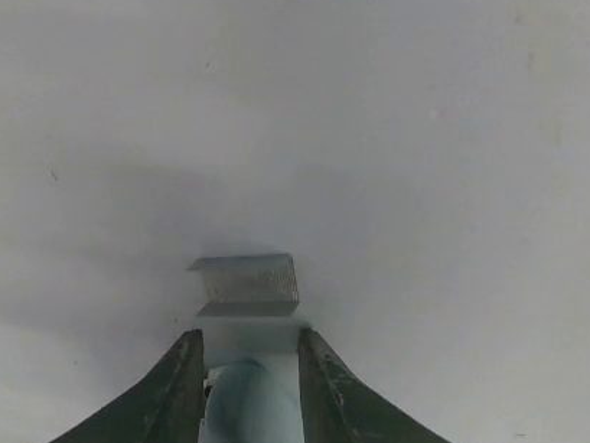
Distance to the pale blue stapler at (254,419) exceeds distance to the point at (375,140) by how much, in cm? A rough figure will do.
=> about 2 centimetres
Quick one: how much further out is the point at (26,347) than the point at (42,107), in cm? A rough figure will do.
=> about 7 centimetres
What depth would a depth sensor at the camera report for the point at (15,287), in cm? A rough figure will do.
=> about 18 centimetres
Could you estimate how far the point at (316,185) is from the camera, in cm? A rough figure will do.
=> about 12 centimetres
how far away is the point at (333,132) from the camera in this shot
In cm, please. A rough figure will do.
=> about 12 centimetres
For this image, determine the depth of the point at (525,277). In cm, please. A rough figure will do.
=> about 13 centimetres
